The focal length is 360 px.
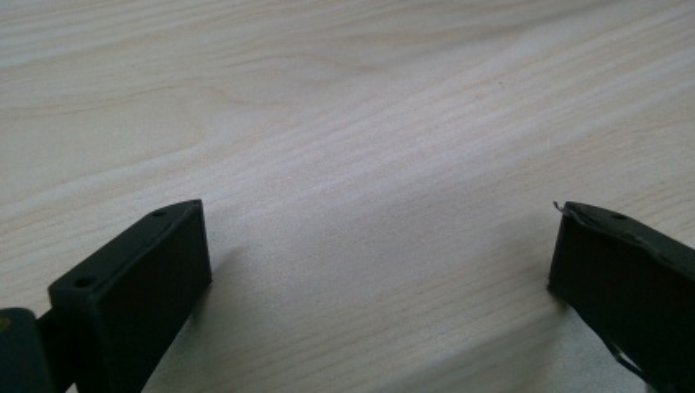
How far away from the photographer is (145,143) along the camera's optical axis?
120 mm

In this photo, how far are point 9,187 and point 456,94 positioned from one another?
153mm

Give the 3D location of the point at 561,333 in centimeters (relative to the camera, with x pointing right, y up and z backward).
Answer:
(5.7, -3.7, -9.4)

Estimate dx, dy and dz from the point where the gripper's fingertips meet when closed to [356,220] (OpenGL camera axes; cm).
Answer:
(-0.7, 0.0, 0.5)

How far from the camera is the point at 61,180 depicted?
0.375ft

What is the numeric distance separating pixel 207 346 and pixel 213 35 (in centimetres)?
11.7

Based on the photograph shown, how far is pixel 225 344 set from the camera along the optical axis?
0.306ft

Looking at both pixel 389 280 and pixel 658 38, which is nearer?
pixel 389 280

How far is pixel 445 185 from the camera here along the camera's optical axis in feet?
0.372

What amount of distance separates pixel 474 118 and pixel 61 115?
146 mm

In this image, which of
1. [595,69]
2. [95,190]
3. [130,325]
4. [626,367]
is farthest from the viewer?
[595,69]

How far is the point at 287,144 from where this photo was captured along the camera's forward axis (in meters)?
0.120

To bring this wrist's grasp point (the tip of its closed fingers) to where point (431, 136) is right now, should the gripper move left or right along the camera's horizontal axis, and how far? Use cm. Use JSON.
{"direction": "right", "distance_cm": 1.9}

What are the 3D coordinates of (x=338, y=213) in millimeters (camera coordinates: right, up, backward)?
(-3, -5, -109)

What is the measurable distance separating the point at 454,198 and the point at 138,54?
131mm

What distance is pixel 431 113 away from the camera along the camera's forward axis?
0.412 ft

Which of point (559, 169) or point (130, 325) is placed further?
point (559, 169)

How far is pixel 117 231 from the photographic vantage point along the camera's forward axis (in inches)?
4.21

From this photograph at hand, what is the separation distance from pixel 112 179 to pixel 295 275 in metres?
0.069

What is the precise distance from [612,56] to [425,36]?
73 mm

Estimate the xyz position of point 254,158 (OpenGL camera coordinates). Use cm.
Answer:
(-3.1, 1.3, -11.8)

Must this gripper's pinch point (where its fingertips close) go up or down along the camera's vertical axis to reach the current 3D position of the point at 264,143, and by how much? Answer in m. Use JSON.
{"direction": "up", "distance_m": 0.026}

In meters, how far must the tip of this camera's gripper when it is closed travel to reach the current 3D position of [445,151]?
0.033

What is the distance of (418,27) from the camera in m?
0.144

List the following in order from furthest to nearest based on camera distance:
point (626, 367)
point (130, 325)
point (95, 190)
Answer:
point (95, 190), point (626, 367), point (130, 325)

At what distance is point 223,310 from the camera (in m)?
0.097
